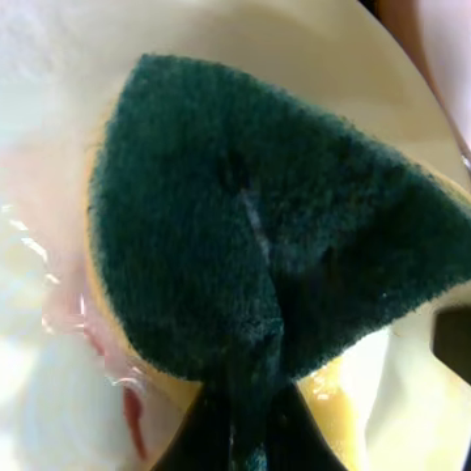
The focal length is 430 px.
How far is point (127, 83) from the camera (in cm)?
8.1
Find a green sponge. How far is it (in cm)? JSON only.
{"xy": [279, 236], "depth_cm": 8.6}
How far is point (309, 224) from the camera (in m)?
0.09
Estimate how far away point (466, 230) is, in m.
0.08
